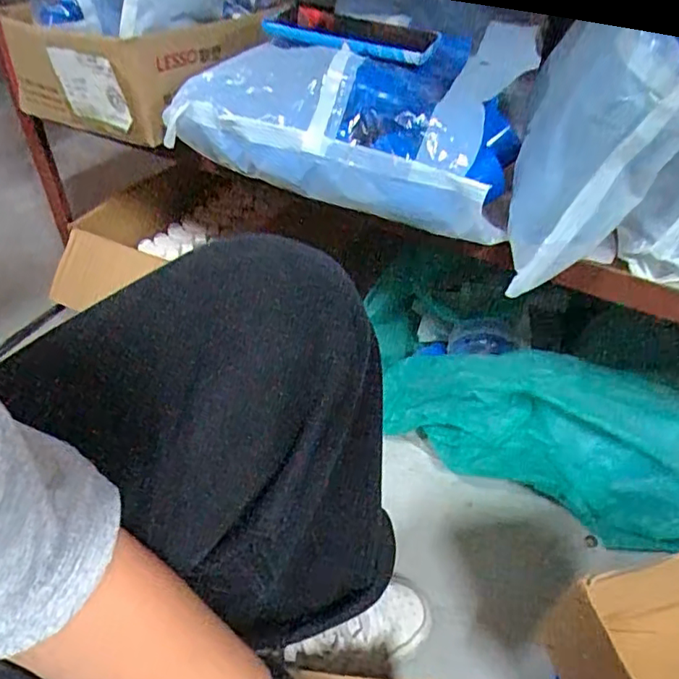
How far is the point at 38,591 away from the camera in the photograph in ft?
0.658

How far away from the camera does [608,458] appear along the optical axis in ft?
2.113

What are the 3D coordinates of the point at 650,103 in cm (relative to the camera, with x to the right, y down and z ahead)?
(19.2, -14.6, 35.7)

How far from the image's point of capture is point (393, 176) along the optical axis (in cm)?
45.8

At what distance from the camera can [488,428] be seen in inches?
26.39

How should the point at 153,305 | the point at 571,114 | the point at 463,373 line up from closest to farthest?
1. the point at 153,305
2. the point at 571,114
3. the point at 463,373

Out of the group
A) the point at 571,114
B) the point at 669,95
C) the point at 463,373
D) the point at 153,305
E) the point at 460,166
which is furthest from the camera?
the point at 463,373

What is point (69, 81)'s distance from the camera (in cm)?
52.2

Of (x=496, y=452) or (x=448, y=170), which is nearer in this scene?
(x=448, y=170)

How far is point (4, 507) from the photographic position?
194 mm

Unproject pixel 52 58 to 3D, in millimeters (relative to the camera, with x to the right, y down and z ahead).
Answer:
(-256, -250, 514)

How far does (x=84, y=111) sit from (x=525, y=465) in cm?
59.3

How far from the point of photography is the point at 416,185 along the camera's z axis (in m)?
0.452

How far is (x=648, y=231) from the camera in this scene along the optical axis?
445 mm

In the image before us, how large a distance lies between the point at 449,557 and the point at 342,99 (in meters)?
0.476

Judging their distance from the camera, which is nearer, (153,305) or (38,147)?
(153,305)

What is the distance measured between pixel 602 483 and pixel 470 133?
1.343 ft

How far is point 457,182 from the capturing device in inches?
17.40

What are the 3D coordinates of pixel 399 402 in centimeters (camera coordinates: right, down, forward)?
(7.6, 8.0, 72.6)

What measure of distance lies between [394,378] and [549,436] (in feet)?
0.628

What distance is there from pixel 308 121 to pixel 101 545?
0.359 metres

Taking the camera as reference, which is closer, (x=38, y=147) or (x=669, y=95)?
(x=669, y=95)

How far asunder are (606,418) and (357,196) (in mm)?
382
